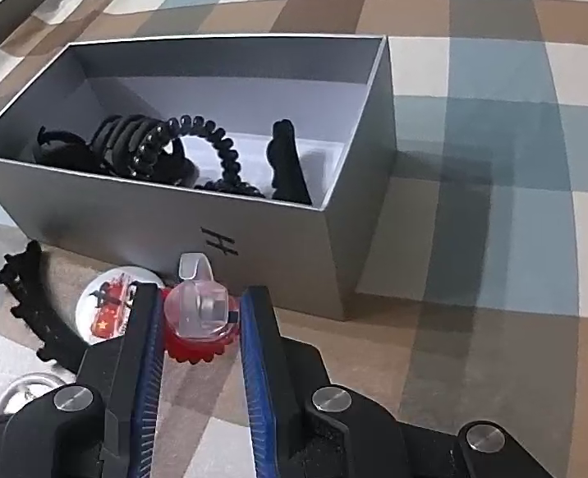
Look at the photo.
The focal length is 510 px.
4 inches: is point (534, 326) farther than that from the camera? yes
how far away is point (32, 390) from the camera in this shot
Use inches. 7.5 inches
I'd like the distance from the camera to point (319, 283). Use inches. 6.9 inches
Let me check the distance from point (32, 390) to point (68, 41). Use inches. 13.3 inches
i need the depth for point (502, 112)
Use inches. 9.7 inches
